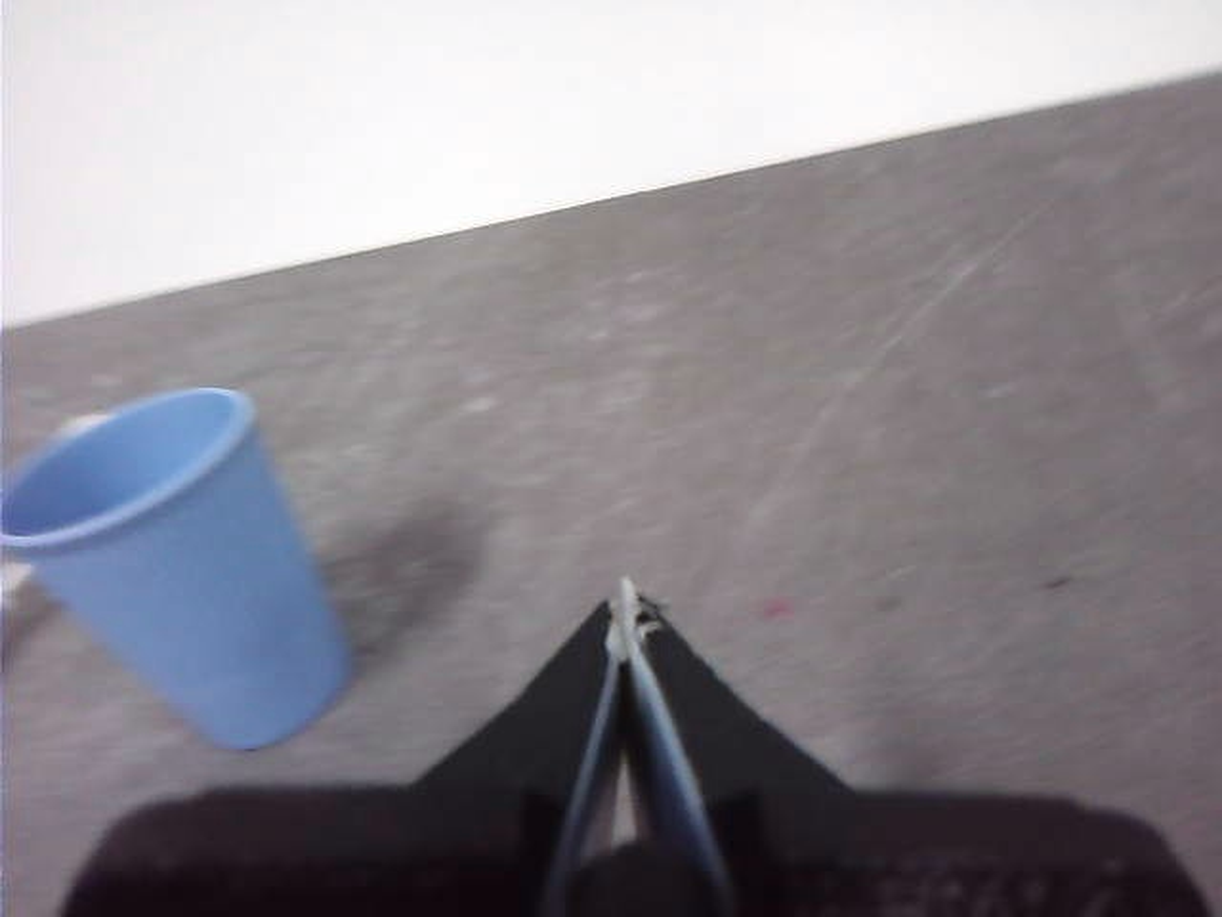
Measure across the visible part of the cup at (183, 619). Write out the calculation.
Real size ≈ 12.2 cm
Endpoints: (104, 417), (234, 748)
Size in the image = √((234 − 104)² + (748 − 417)²) = 356 px
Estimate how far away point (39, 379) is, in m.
0.69
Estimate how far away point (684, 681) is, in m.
0.10
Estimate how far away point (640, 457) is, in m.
0.39
